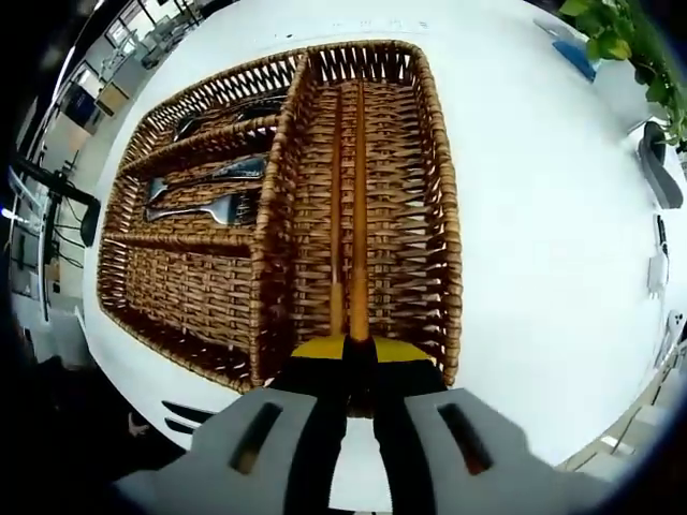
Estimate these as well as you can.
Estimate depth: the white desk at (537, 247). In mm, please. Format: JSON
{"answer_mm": 137}
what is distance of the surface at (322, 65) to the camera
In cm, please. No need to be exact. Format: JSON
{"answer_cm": 16}
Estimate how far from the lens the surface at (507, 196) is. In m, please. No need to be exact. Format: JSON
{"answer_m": 0.15}
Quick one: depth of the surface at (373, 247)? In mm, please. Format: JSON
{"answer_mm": 145}
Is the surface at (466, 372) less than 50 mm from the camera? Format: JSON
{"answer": false}
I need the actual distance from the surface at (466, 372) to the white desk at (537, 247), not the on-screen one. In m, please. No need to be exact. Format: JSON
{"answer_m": 0.11}
